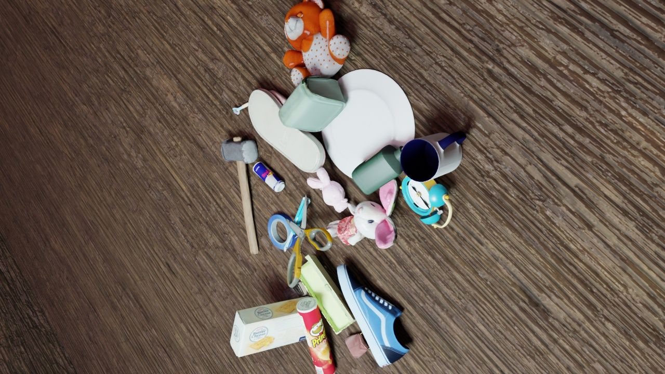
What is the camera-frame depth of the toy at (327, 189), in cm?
108.0
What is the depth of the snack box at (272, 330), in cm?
118.8
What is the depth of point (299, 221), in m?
1.181
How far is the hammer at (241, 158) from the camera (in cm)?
129.0
